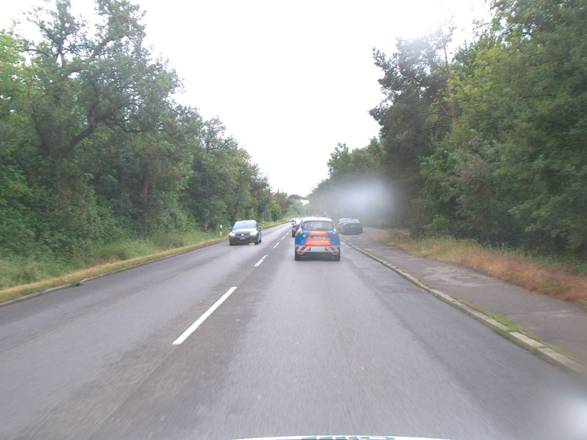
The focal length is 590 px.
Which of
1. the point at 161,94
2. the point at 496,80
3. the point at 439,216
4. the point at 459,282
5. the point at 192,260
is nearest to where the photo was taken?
the point at 459,282

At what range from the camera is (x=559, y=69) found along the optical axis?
15.0 meters

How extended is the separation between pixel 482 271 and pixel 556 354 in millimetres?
9403

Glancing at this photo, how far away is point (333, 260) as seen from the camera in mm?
21741

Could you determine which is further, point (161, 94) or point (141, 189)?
point (141, 189)

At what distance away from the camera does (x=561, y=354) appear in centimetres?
649

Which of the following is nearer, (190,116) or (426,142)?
(426,142)

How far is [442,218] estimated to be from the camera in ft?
82.8

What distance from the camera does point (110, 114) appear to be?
23.0 meters

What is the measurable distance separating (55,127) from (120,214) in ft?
39.1

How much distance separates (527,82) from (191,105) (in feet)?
77.2

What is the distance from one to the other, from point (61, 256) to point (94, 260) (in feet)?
3.95

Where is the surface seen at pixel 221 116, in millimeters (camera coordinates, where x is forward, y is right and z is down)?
(54916, -6678, -9067)

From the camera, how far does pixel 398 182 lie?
2850 centimetres

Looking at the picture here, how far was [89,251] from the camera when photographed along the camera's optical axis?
23.5 m

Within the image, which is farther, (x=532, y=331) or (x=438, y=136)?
(x=438, y=136)

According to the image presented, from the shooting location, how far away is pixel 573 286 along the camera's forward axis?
34.8 feet

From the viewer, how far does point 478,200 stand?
20464mm

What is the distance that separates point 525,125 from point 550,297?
15.0ft

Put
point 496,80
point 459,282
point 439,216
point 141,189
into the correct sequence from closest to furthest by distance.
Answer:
point 459,282 → point 496,80 → point 439,216 → point 141,189

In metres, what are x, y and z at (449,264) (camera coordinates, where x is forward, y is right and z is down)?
(17.92, 4.77, 1.31)

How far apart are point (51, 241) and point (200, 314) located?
45.2 feet

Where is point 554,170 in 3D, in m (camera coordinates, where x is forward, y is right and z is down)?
(13.06, 5.85, -1.06)
